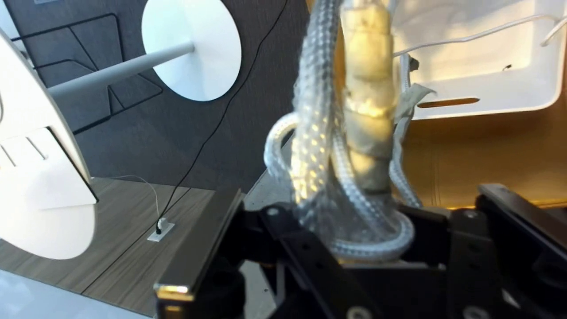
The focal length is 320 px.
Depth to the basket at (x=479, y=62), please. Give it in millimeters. 623 mm
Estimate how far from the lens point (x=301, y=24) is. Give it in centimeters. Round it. 134 cm
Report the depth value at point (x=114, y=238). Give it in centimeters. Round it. 180 cm
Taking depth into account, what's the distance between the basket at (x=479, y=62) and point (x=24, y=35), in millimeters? 2470 mm
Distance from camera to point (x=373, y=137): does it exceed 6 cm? yep
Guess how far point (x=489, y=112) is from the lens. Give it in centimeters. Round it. 50 cm
